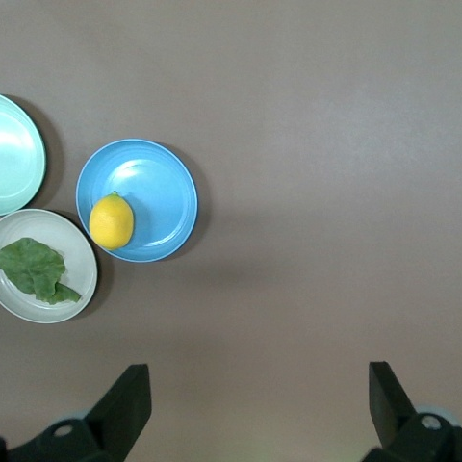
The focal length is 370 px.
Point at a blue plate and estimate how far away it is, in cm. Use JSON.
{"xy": [139, 168], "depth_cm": 61.0}
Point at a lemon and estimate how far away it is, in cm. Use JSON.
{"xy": [111, 223], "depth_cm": 56.6}
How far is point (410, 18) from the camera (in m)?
0.558
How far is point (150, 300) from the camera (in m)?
0.655
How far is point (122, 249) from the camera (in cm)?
62.3
